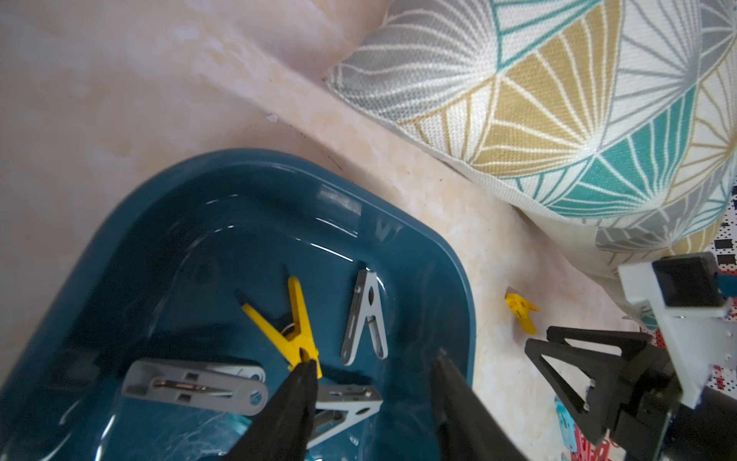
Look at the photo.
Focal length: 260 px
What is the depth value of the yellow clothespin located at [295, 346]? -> about 14.0 cm
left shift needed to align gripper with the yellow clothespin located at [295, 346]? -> yes
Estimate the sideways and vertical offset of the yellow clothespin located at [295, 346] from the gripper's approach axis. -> left 4.1 cm / down 2.8 cm
